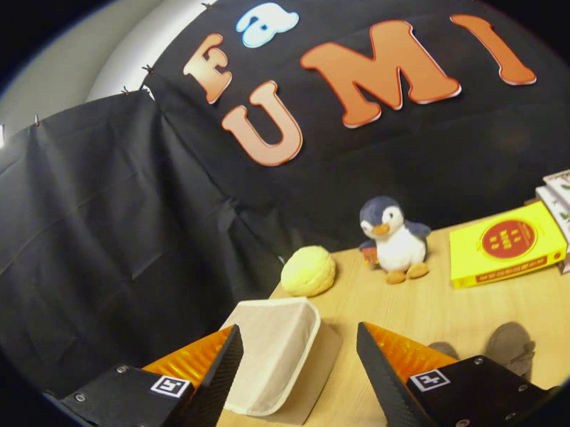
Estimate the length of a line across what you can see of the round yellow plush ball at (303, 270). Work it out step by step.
Actual size ≈ 14.6 cm
Edge pixels: (282, 270), (335, 272)
Apparent size = √((335 - 282)² + (272 - 270)²) = 53 px
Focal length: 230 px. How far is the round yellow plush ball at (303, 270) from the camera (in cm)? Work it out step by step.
Depth = focal length × actual size / apparent size = 230 × 14.6 / 53 = 63.4 cm
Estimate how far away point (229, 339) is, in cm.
11.8
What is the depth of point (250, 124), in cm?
78.6
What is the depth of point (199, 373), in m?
0.081
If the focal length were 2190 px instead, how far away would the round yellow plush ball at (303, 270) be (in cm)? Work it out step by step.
Depth = focal length × actual size / apparent size = 2190 × 14.6 / 53 = 603.3 cm
